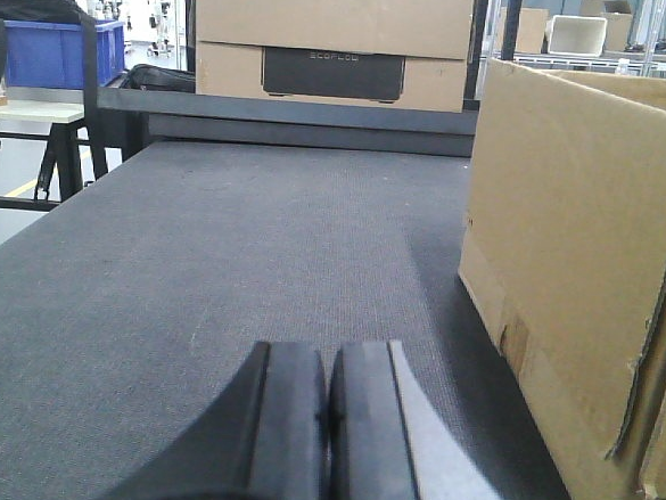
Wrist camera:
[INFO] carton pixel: 581,253
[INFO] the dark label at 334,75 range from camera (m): 1.10
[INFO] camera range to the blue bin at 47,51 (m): 1.32
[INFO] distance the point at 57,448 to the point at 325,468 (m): 0.29
